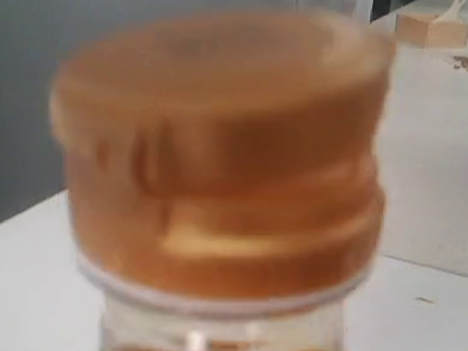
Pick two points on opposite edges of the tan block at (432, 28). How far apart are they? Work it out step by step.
True size ≈ 6.9 cm
Edge pixels: (431, 47), (433, 15)
Size in pixels = √((433 − 431)² + (47 − 15)²) = 32 px
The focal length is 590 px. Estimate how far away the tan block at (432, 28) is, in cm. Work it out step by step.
Distance from the camera = focal length × true size / size in pixels = 590 × 6.9 / 32 = 127.2 cm
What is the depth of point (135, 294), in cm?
42.2
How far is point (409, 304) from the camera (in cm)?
43.3
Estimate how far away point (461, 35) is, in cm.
131.4
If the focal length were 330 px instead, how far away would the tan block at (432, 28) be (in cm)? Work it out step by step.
Distance from the camera = focal length × true size / size in pixels = 330 × 6.9 / 32 = 71.2 cm
